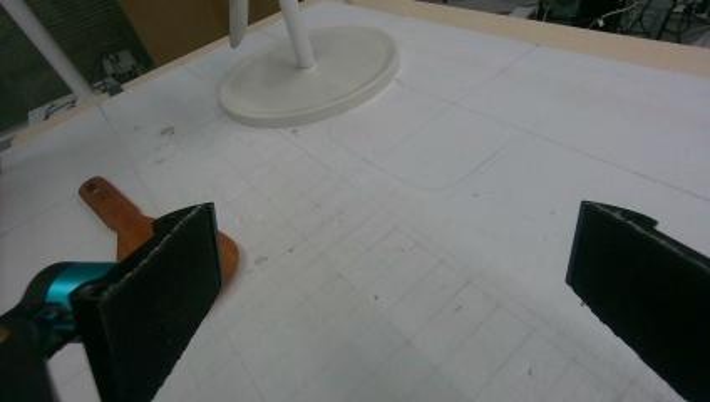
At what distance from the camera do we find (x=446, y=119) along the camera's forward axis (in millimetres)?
308

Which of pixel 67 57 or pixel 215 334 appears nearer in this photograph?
pixel 215 334

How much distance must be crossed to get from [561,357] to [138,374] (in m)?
0.172

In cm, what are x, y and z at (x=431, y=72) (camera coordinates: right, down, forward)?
(7.7, -12.9, 36.9)

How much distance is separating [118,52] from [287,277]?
2.504 meters

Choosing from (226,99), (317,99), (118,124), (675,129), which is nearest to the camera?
(675,129)

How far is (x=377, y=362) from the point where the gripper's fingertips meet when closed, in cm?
10.0

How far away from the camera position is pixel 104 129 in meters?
0.432

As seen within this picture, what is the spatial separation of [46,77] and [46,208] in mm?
2619

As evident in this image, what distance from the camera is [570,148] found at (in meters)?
0.256

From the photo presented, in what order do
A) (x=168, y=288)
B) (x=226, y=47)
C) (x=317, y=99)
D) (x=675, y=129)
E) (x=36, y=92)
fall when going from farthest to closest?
(x=36, y=92) > (x=226, y=47) > (x=317, y=99) > (x=675, y=129) > (x=168, y=288)

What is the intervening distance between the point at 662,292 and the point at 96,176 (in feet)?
1.350

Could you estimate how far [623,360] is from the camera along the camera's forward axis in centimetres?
15.9

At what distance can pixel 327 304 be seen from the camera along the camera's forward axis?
208 millimetres

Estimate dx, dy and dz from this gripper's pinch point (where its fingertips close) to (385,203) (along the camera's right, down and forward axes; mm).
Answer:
(13, -4, 141)

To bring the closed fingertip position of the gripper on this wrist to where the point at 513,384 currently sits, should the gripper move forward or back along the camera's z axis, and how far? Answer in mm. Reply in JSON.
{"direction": "forward", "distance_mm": 48}

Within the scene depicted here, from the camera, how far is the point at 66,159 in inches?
15.63

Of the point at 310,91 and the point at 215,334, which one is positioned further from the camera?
the point at 310,91

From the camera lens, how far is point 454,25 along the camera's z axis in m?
0.444

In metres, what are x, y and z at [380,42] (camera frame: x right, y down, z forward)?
(0.030, -0.180, 0.415)

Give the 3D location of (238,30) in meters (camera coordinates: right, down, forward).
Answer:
(-0.112, -0.163, 0.350)

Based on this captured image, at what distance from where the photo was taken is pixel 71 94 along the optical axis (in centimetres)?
218.8

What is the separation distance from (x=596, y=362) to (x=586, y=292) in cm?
10.5

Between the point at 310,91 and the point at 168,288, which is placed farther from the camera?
the point at 310,91

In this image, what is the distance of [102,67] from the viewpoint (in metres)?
2.106

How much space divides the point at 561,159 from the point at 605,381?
0.478 ft

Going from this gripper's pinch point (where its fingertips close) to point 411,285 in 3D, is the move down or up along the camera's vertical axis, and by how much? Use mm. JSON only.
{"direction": "down", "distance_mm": 42}
